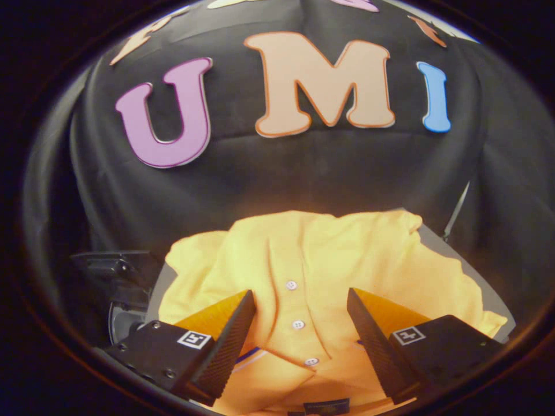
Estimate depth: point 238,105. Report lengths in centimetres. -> 33.1 centimetres
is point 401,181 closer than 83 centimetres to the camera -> Yep
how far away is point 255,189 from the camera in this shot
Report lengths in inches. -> 18.6 inches
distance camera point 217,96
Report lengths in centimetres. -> 31.4 centimetres
